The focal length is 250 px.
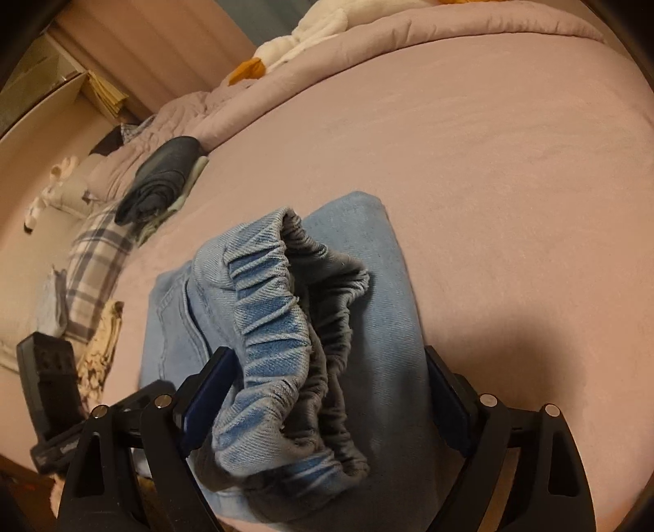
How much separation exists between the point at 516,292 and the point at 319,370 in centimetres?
9.3

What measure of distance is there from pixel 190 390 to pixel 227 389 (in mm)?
20

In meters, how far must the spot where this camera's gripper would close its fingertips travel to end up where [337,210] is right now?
0.079

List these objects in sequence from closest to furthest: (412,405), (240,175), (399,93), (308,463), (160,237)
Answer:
(308,463) < (412,405) < (399,93) < (240,175) < (160,237)

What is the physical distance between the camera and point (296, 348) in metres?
0.081

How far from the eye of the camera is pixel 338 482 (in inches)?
2.56

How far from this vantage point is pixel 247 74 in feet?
1.837

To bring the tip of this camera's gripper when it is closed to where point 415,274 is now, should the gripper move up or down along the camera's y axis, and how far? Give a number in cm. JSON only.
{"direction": "up", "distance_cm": 4.0}

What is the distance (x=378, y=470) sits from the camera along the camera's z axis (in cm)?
7.9

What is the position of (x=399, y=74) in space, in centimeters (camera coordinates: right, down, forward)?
(10.8, -30.2, 26.7)

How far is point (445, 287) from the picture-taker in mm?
112

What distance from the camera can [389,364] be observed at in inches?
3.91

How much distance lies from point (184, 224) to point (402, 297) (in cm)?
38.8

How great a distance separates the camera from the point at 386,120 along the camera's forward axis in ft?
0.701

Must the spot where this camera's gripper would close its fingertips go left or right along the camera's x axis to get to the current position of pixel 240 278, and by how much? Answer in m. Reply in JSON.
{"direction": "left", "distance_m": 0.033}

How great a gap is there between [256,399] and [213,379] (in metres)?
0.025

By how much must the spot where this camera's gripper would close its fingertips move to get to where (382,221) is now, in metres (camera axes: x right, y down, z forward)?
(0.031, -0.071, 0.011)

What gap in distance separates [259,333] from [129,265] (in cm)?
64.0

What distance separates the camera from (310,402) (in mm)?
80

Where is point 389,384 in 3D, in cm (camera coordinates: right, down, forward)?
(2.6, 4.3, 9.5)

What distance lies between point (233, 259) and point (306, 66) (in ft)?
1.795

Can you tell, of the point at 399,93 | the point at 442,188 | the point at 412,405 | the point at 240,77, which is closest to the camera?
the point at 412,405

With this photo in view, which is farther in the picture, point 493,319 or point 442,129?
point 442,129

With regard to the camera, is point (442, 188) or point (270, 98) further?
point (270, 98)

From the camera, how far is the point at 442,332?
103mm

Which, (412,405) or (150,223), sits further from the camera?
(150,223)

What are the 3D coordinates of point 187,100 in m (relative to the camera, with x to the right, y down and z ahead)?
(-0.716, -0.924, 0.904)
